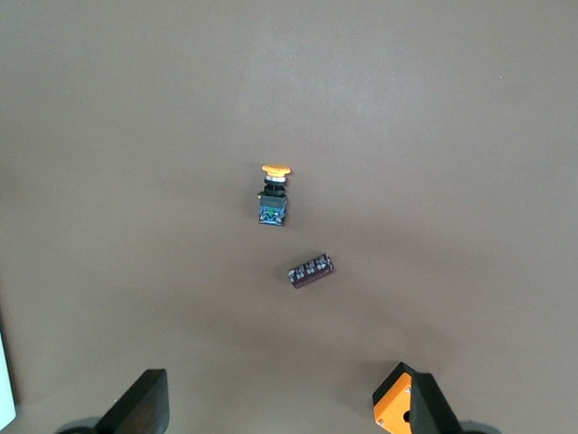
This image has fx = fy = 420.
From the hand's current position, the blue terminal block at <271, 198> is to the left.
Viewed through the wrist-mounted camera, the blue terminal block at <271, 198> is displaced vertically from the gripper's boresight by 2.3 inches up.
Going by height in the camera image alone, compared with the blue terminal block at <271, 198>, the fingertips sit lower.
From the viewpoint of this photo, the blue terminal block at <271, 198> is 22.3 inches away.
